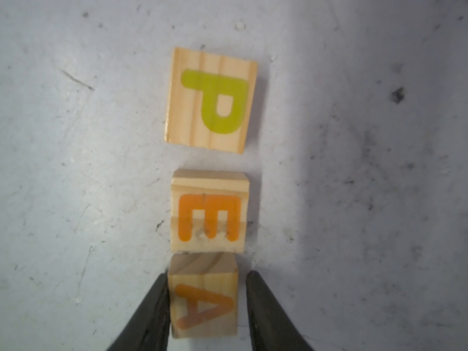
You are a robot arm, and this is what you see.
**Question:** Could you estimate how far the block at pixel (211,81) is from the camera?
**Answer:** 67 millimetres

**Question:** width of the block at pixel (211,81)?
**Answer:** 29 millimetres

